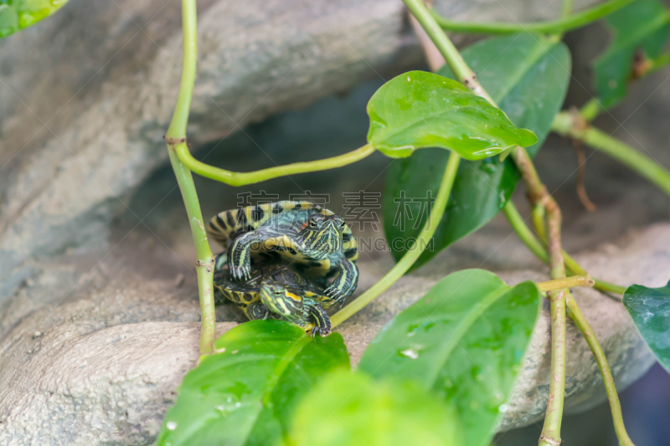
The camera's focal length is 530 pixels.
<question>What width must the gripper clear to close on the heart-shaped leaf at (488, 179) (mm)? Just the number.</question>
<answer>51</answer>
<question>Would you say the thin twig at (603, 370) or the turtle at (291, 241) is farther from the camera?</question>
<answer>turtle</answer>
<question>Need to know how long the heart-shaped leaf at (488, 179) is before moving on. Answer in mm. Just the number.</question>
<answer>105</answer>
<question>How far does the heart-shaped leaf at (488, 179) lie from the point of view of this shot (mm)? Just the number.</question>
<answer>196</answer>
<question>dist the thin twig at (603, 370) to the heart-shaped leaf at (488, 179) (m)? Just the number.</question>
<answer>0.075</answer>
